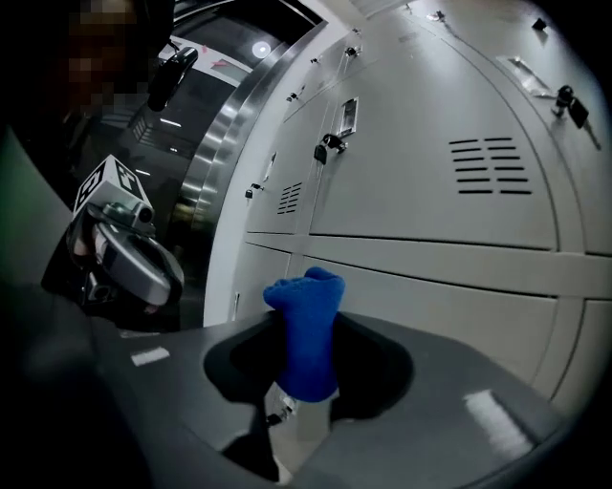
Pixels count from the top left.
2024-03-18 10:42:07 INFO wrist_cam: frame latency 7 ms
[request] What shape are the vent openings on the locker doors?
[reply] They are thin, straight horizontal slots arranged in rows.
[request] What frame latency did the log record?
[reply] 7 ms
[request] How far away from the viewer does the cloth seen at column 307, row 325 sit?
[reply] 85 mm
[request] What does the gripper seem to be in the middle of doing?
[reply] It seems to be holding a soft blue item in front of some lockers.
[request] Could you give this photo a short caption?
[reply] Gripper facing a row of lockers
